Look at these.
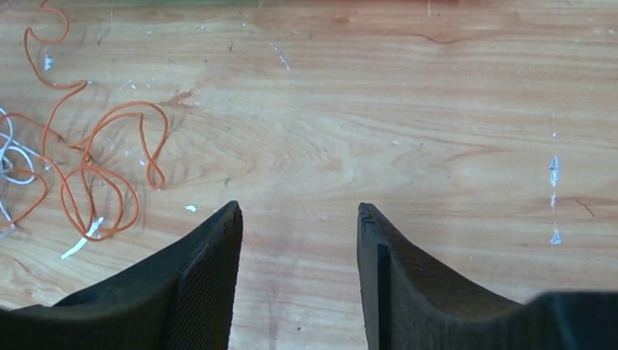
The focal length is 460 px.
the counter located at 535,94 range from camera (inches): 9.1
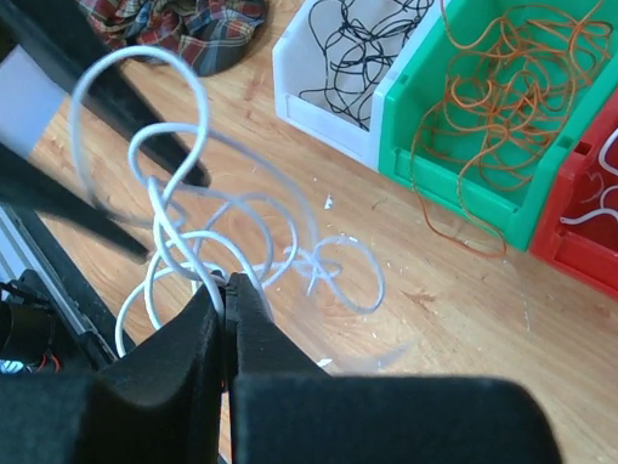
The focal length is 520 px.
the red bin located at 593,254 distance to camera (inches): 12.2
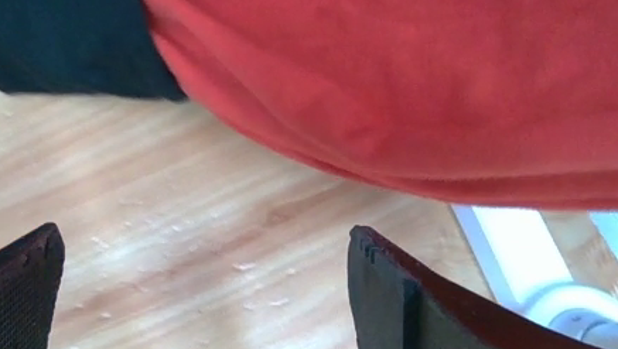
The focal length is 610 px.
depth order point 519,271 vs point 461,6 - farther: point 519,271
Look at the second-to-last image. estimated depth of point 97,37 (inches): 4.6
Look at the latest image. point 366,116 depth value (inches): 7.7
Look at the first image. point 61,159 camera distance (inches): 11.8
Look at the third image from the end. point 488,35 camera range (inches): 9.7
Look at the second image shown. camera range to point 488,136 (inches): 15.6
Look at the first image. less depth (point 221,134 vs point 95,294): point 95,294
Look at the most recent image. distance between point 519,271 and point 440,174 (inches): 4.8
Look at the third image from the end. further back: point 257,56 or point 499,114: point 257,56
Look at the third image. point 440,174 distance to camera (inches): 7.4
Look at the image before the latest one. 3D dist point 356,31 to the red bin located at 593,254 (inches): 10.1
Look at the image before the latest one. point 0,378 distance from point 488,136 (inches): 15.8
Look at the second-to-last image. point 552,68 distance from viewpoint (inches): 15.3
